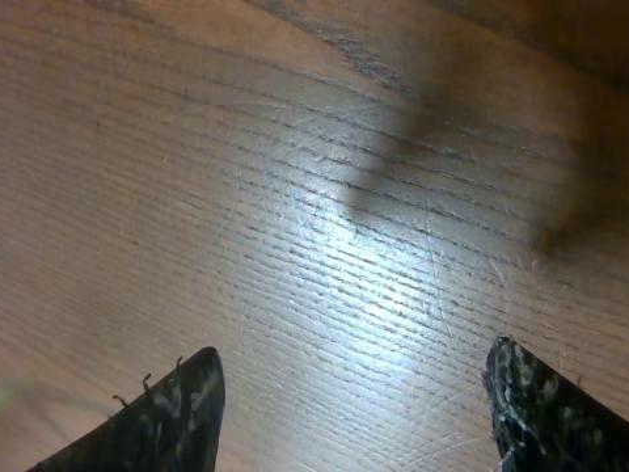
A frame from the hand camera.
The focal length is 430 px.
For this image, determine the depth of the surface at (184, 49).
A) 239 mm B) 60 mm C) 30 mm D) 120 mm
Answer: D) 120 mm
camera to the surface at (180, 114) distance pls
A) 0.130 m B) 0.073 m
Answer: A) 0.130 m
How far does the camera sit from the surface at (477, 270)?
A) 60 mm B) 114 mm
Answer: B) 114 mm
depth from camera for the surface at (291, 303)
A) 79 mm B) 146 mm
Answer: B) 146 mm
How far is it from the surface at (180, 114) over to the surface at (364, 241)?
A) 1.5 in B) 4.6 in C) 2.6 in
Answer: C) 2.6 in
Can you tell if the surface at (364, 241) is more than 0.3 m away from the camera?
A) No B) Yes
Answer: A) No
